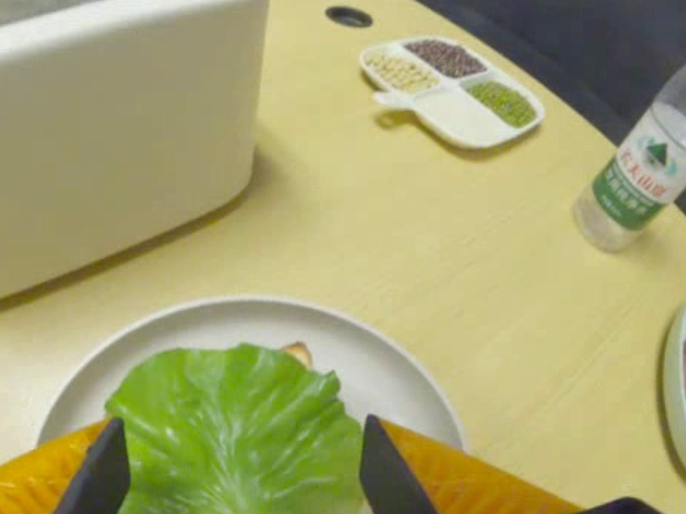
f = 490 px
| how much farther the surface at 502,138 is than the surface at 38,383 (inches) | 7.1 |
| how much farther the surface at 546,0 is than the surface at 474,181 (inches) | 5.7 |
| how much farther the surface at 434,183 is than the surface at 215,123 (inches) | 5.5 |
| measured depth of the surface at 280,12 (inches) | 19.1 |
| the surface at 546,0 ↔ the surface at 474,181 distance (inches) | 15.0 |
